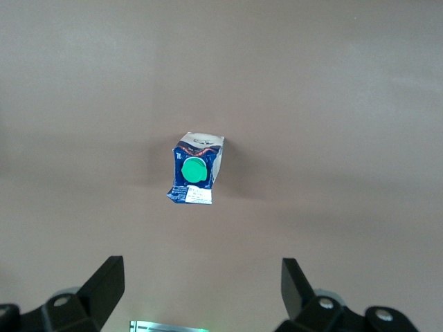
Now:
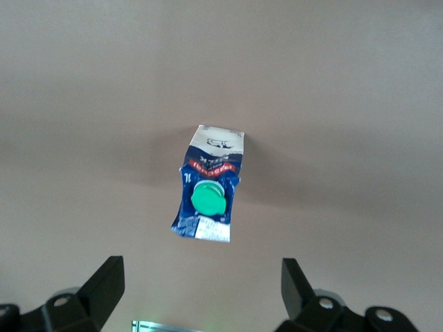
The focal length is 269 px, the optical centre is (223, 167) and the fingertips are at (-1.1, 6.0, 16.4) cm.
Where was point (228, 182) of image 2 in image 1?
[208, 158]
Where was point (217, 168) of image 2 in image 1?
[201, 151]
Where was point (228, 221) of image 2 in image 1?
[209, 187]
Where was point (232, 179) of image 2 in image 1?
[211, 155]
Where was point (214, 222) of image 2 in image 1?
[199, 189]
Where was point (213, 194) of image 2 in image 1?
[197, 164]
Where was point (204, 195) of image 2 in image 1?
[191, 166]
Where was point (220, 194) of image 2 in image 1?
[202, 165]
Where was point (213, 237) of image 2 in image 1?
[199, 200]
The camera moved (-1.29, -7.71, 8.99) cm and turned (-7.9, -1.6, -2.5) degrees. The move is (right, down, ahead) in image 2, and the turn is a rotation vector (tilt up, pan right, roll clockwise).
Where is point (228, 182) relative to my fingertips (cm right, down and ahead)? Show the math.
In image 1: (208, 158)
Lens distortion: small
With the camera's turn undone = (208, 158) rotated by (7.9, 1.6, 2.5) degrees = (217, 120)
Parallax in y = 120 − 182 = -62 px
Pixels from centre = 120 − 167 = -47 px
Depth = (focal length × move down − pixels from centre × move ahead) / parallax = (269 × (-7.71) − (-47) × 8.99) / (-62) = (-2073.99 − (-422.53)) / (-62) = -1651.46 / (-62) = 26.6 cm
Right of the camera = (x − centre x) × depth / focal length = (228 − 223) × 26.6 / 269 = 0.5 cm
Down from the camera = (y − centre y) × depth / focal length = (182 − 167) × 26.6 / 269 = 1.5 cm
Offset = (right, down, depth) − fingertips = (0.5, 1.5, 26.6) − (-1.1, 6.0, 16.4) = (1.6, -4.5, 10.2) cm
Would closing now pinch that exact spot? no
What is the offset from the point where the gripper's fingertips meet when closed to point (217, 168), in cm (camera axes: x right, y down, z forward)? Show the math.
In image 1: (201, 151)
Lens distortion: small
With the camera's turn undone = (201, 151) rotated by (7.9, 1.6, 2.5) degrees = (210, 113)
Parallax in y = 113 − 168 = -55 px
Pixels from centre = 113 − 167 = -54 px
Depth = (focal length × move down − pixels from centre × move ahead) / parallax = (269 × (-7.71) − (-54) × 8.99) / (-55) = (-2073.99 − (-485.46)) / (-55) = -1588.53 / (-55) = 28.9 cm
Right of the camera = (x − centre x) × depth / focal length = (217 − 223) × 28.9 / 269 = -0.6 cm
Down from the camera = (y − centre y) × depth / focal length = (168 − 167) × 28.9 / 269 = 0.1 cm
Offset = (right, down, depth) − fingertips = (-0.6, 0.1, 28.9) − (-1.1, 6.0, 16.4) = (0.5, -5.9, 12.5) cm
Would closing now pinch that exact spot? no
